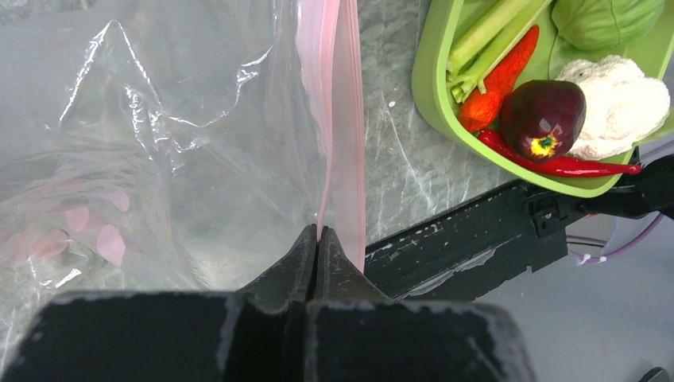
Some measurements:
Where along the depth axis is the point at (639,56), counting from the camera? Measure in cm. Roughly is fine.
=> Depth: 39 centimetres.
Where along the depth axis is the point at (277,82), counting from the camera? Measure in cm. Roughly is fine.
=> 32 centimetres, roughly.
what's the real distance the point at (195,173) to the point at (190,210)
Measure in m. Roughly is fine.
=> They're about 0.03 metres apart.
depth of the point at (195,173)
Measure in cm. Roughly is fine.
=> I'd estimate 30 centimetres.
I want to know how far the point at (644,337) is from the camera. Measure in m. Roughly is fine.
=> It's roughly 0.55 metres from the lens.
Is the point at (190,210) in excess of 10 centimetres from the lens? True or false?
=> true
